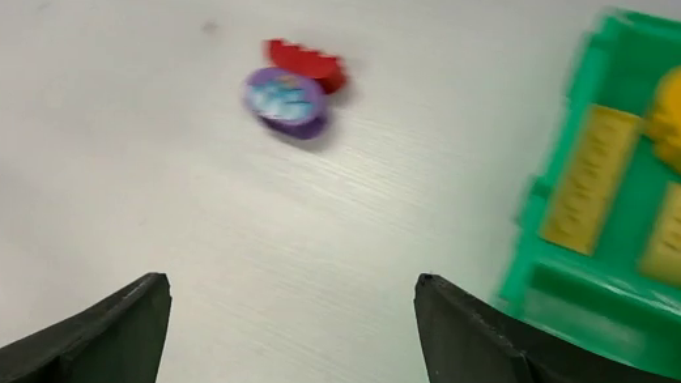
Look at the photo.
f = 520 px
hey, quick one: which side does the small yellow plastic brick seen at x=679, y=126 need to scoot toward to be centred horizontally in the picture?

left

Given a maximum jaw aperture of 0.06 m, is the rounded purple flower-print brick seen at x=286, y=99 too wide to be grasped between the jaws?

No.

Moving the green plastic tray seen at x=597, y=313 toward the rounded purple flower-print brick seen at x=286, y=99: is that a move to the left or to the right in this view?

left

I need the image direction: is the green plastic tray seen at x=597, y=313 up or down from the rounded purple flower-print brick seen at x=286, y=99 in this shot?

down

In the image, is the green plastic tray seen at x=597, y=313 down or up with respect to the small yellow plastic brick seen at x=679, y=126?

down

